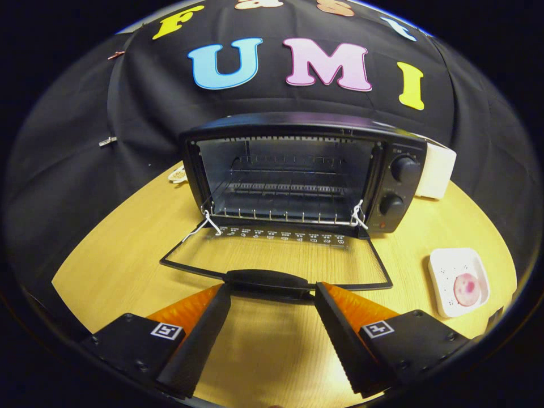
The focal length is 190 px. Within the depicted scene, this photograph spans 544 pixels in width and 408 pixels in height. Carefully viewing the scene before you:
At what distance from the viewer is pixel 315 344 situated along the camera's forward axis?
0.475 feet

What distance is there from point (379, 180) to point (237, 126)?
0.676ft

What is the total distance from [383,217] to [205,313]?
28.8 cm

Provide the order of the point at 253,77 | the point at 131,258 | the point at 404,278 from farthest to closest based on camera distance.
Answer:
the point at 253,77
the point at 131,258
the point at 404,278

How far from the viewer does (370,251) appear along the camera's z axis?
0.855 ft

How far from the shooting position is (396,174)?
207mm

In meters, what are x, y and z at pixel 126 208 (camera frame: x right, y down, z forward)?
(-0.436, 0.008, 0.429)

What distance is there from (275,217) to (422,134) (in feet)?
3.085

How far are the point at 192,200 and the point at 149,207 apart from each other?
0.132 meters

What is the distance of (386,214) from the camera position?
249 mm

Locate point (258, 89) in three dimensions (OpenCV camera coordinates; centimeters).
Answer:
(-5.8, -54.8, 63.6)

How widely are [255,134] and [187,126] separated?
2.299 feet

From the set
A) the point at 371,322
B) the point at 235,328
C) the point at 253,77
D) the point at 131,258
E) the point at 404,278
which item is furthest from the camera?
the point at 253,77

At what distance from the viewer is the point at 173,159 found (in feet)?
2.657

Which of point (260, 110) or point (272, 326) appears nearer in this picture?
point (272, 326)

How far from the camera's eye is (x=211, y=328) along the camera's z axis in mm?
84

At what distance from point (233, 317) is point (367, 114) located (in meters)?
0.897

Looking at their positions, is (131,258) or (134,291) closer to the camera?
(134,291)

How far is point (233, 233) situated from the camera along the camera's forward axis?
1.043 feet

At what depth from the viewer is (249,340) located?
0.155 metres

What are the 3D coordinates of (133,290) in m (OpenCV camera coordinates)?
(-0.228, 0.158, 0.206)

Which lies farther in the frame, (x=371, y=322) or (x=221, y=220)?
(x=221, y=220)

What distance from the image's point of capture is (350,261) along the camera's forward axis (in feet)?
0.815
